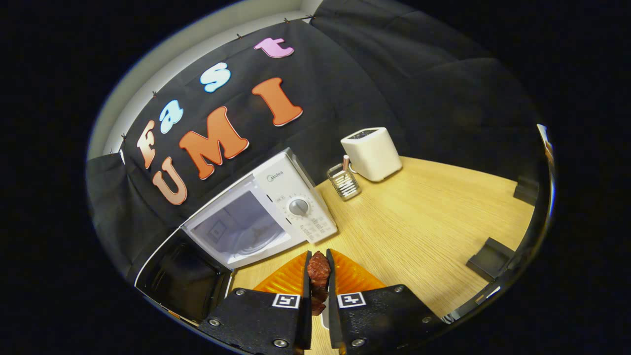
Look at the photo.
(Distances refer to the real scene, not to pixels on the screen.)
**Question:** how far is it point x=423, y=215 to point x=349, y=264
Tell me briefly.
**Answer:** The distance separating point x=423, y=215 and point x=349, y=264 is roughly 27.4 cm.

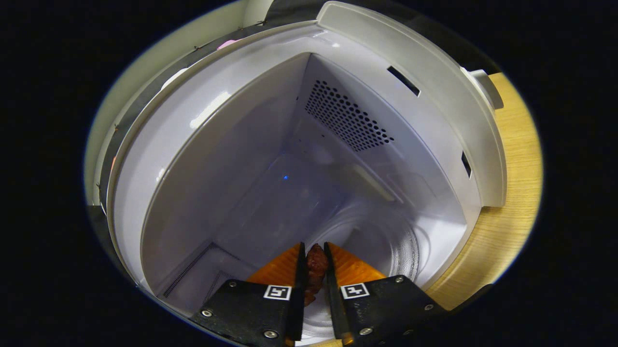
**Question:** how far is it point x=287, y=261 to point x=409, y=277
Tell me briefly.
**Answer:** The distance separating point x=287, y=261 and point x=409, y=277 is roughly 11.5 cm.

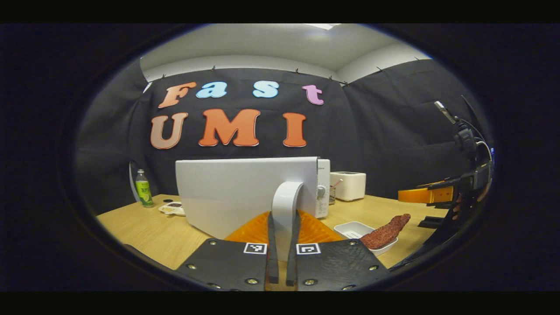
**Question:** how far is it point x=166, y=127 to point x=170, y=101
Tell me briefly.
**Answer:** The distance separating point x=166, y=127 and point x=170, y=101 is roughly 24.9 cm.

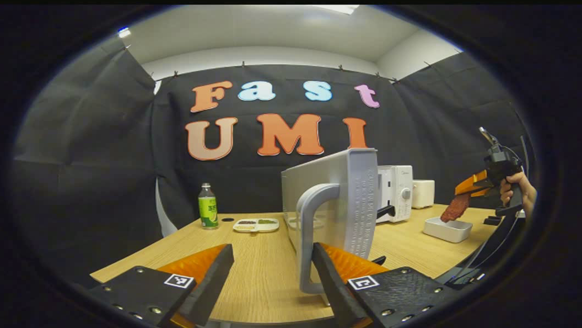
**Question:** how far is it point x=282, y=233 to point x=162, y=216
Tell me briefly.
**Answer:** The distance separating point x=282, y=233 and point x=162, y=216 is roughly 88.1 cm.

